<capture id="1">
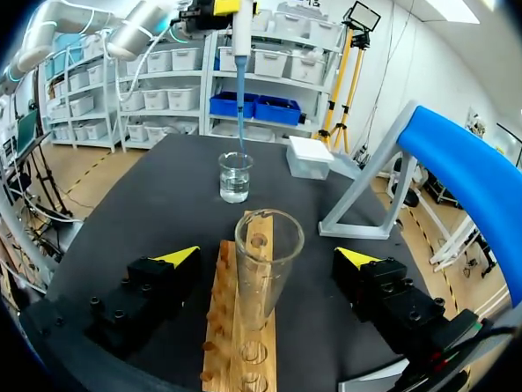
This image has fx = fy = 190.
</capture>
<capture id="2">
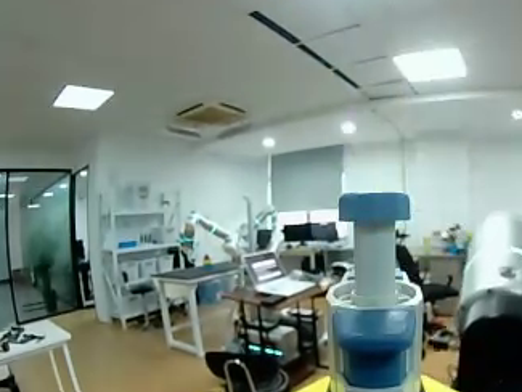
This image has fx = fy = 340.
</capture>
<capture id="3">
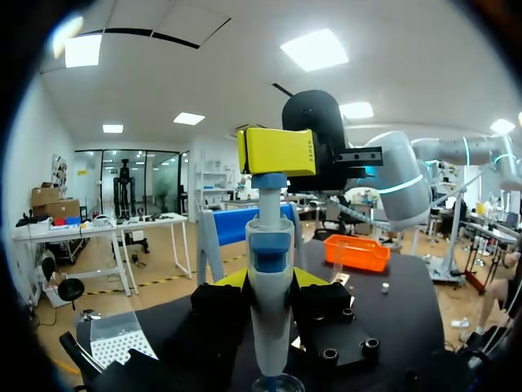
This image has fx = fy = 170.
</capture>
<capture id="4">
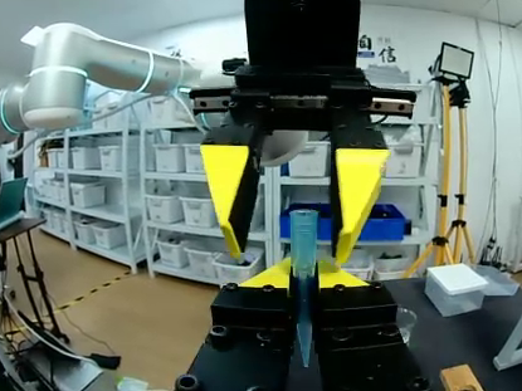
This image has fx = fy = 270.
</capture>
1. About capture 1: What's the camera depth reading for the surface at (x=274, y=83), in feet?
6.1 feet.
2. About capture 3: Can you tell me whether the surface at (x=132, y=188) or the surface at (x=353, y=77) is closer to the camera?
That's the surface at (x=353, y=77).
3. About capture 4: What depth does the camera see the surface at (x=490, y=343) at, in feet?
Estimated at 0.9 feet.
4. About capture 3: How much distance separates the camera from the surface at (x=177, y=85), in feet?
I'd say 6.3 feet.
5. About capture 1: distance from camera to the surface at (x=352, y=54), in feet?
4.9 feet.
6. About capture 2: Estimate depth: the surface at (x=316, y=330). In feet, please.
Close to 8.5 feet.
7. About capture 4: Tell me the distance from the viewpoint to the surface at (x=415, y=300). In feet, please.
The depth is 1.6 feet.
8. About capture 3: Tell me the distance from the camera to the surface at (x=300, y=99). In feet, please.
Depth: 0.5 feet.
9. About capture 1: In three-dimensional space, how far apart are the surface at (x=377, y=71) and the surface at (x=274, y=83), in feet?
They're about 4.5 feet apart.
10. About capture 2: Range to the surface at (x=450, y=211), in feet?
That's 14.8 feet.
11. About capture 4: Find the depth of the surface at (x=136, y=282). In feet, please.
Estimated at 7.0 feet.
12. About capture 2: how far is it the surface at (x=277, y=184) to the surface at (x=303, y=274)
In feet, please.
Estimated: 13.4 feet.
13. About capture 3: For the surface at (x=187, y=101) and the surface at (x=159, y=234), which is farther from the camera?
I think the surface at (x=159, y=234).
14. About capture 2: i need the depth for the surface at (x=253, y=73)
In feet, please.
It's 10.6 feet away.
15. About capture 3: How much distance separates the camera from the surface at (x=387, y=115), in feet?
8.6 feet or so.
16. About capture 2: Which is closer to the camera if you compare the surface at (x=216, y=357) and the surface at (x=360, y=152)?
It looks like the surface at (x=216, y=357) is nearer.
